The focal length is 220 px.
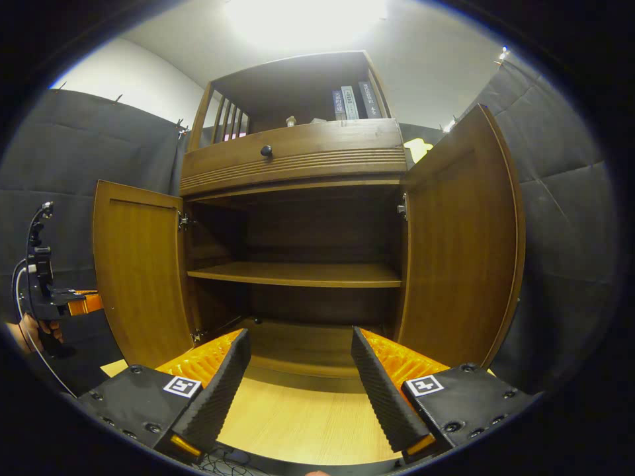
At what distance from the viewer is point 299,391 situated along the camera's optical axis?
42.8 centimetres

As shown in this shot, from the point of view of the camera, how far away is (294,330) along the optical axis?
2.191 ft

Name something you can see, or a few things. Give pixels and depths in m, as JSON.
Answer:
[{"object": "cabinet", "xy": [299, 158], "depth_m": 0.419}]

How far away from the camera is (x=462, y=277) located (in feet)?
0.566

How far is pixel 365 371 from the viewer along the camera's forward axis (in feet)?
0.335

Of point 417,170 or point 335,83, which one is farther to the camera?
point 335,83

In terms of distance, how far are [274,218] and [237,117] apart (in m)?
0.601

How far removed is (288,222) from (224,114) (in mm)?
610

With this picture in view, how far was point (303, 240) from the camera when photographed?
0.741 metres

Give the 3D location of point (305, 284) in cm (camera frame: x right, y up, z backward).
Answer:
(-2.4, -10.6, -41.3)

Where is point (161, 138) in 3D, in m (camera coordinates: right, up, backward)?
(-1.036, 0.787, -1.001)

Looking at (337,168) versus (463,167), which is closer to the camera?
(463,167)

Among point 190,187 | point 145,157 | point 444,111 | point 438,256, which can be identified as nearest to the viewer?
point 438,256

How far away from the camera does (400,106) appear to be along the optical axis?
1198 millimetres

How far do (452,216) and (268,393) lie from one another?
605mm

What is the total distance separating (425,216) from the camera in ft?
0.920

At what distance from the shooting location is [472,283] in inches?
5.99

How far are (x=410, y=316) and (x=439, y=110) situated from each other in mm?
1679
